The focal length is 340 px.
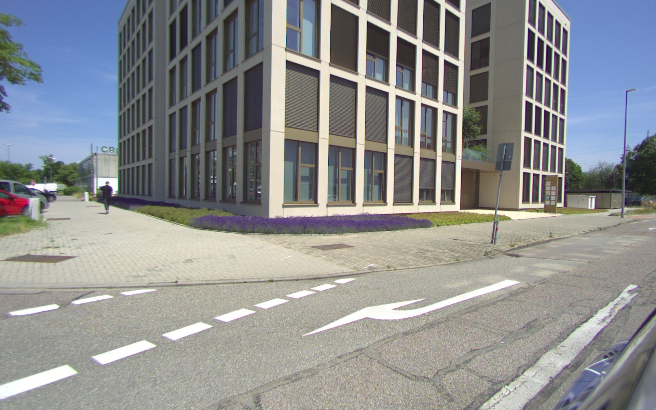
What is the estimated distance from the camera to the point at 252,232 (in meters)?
12.0

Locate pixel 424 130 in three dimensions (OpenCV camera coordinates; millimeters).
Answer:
(6884, -4653, 23255)

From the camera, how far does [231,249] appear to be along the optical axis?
926 centimetres

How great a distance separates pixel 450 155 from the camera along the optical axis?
25.1 m

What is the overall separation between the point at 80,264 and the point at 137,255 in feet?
3.87

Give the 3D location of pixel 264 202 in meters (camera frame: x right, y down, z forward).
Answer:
(-2.74, 0.07, 15.71)

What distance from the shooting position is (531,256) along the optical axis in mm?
9891

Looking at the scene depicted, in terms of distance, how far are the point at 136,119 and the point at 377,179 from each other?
1185 inches

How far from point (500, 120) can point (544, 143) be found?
6615 millimetres

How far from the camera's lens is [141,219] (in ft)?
53.1

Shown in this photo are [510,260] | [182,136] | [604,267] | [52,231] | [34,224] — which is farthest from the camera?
[182,136]

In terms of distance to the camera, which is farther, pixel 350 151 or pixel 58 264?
pixel 350 151

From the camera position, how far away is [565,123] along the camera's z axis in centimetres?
4233

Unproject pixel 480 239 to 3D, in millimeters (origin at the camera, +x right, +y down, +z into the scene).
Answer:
(5836, 1374, 12625)

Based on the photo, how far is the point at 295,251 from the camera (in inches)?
362

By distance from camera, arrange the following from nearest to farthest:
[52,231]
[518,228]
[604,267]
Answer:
[604,267] < [52,231] < [518,228]

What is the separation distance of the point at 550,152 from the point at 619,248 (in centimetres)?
3315

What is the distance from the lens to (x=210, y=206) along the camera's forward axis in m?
20.7

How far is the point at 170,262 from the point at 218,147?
1307 cm

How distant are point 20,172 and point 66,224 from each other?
6308 cm

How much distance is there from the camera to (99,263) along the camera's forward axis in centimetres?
734

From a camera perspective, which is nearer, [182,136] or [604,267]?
[604,267]

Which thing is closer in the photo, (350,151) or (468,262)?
(468,262)
